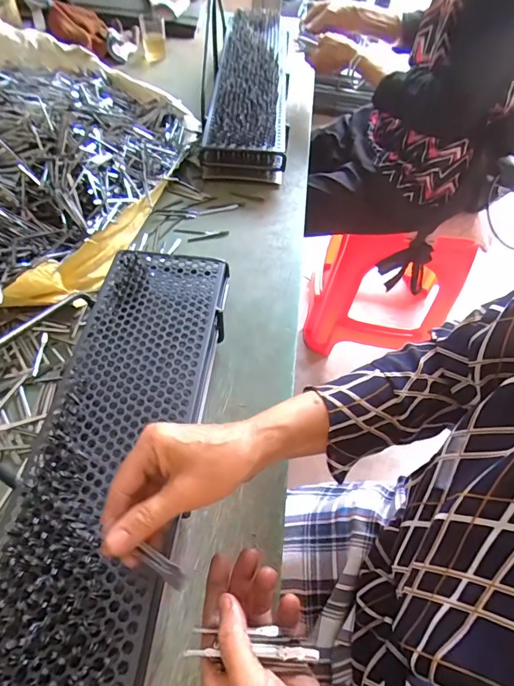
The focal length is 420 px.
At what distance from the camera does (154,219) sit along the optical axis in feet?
2.328

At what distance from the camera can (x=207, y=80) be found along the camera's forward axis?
30.19 inches

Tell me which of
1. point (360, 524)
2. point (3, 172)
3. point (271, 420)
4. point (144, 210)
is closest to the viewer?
point (271, 420)

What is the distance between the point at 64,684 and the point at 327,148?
1.078m

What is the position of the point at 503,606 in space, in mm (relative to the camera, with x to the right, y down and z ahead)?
(137, 146, 236)

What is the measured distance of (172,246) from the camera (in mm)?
664

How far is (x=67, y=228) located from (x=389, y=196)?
612mm

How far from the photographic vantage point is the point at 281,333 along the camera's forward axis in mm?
575

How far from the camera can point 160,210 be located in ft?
2.359

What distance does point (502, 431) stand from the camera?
0.279 meters

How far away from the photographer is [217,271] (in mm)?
541

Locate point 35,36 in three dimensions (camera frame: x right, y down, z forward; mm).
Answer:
(-493, -680, 917)

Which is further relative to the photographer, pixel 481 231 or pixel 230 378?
pixel 481 231

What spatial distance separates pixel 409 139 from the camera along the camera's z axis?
0.836 metres

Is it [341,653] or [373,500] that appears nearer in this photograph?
[341,653]

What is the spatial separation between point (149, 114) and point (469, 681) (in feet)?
3.188

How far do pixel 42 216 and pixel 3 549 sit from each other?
440mm

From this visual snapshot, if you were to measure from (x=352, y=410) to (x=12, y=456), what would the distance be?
367 mm

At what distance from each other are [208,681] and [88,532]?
144mm

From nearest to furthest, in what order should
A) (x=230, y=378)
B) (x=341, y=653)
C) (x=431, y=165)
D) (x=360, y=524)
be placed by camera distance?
(x=341, y=653), (x=360, y=524), (x=230, y=378), (x=431, y=165)

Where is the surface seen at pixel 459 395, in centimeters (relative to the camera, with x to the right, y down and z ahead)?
(17.1, 4.4, 35.8)

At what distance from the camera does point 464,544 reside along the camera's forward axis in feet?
0.876

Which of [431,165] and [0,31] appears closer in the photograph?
[431,165]
